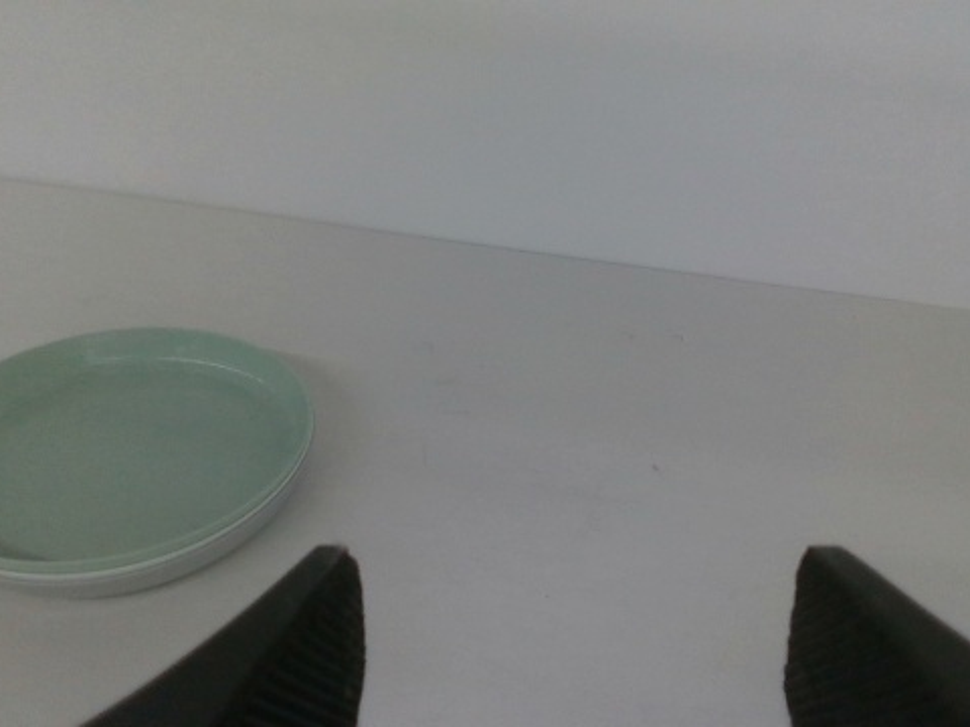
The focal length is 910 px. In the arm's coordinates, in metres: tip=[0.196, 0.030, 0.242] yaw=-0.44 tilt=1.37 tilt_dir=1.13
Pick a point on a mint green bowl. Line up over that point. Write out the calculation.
Mint green bowl: at (98, 465)
Spot straight below the gripper: below the image
Error right in the image: about -0.228 m
Error up in the image: about 0.282 m
Image right, in the arm's axes = (cos(yaw), sin(yaw)) = (cos(-0.44), sin(-0.44)) = (0.905, -0.426)
Image up, in the arm's axes = (-sin(yaw), cos(yaw)) = (0.426, 0.905)
Move = error right * image right + error up * image up = -0.228 * (0.905, -0.426) + 0.282 * (0.426, 0.905) = (-0.086, 0.352) m
Target = tip + move = (0.196, 0.030) + (-0.086, 0.352) = (0.110, 0.382) m
Length of the move = sqrt((-0.086)^2 + 0.352^2) = 0.362 m
Lined up before the move (within 0.02 m)? 0.362 >= 0.02, so no
